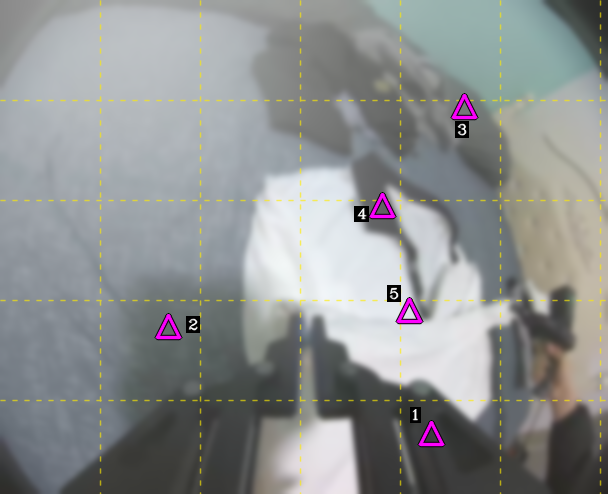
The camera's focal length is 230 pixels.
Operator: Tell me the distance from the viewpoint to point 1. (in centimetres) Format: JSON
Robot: {"estimate_cm": 4}
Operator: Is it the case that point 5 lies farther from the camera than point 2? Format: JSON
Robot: {"estimate": true}
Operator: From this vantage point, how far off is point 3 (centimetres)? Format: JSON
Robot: {"estimate_cm": 54}
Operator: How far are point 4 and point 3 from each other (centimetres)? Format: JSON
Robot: {"estimate_cm": 73}
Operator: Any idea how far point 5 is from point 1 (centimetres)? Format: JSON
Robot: {"estimate_cm": 21}
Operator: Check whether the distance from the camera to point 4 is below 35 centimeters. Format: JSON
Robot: {"estimate": true}
